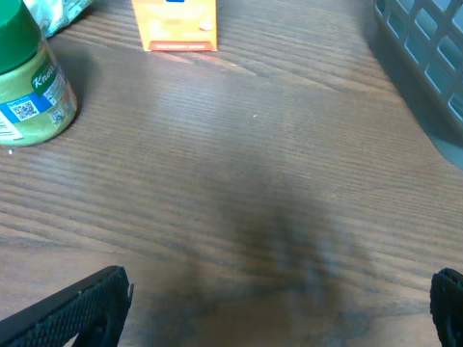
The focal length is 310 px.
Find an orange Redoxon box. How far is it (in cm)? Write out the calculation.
Location: (177, 22)
Opposite edges: (138, 25), (216, 25)
Size in the image = 216 - 138 = 78 px
True size ≈ 6.6 cm
Distance from the camera = focal length * true size / size in the image = 310 * 6.6 / 78 = 26.2 cm
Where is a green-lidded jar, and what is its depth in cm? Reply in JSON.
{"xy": [22, 105], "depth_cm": 19.2}
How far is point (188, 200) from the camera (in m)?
0.21
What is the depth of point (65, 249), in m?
0.18
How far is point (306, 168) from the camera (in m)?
0.24
